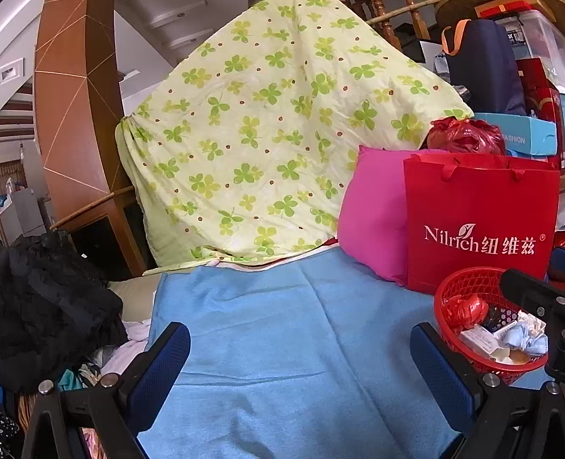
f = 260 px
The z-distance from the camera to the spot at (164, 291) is 0.80 meters.
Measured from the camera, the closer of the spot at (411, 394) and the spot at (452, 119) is the spot at (411, 394).
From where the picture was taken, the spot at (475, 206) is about 0.37 meters away.
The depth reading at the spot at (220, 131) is 1.10 meters.
